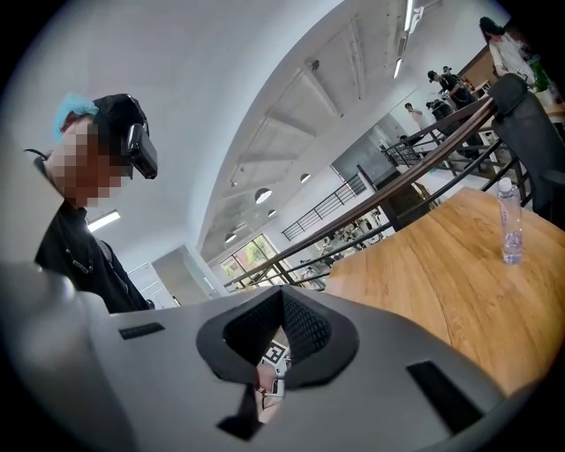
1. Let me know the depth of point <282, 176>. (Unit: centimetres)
Seen from the camera, point <282, 176> lies at a depth of 603.0 centimetres.
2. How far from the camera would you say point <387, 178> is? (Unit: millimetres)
Point <387, 178> is at a depth of 4450 millimetres.
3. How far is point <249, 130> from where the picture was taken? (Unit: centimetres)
The depth of point <249, 130> is 101.2 centimetres.
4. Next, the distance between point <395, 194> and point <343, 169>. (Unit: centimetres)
Straight-line distance, point <395, 194> to point <343, 169>: 562.6 centimetres.
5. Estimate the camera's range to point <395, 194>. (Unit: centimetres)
In camera coordinates, point <395, 194> has a depth of 67.0 centimetres.
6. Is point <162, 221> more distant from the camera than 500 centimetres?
no
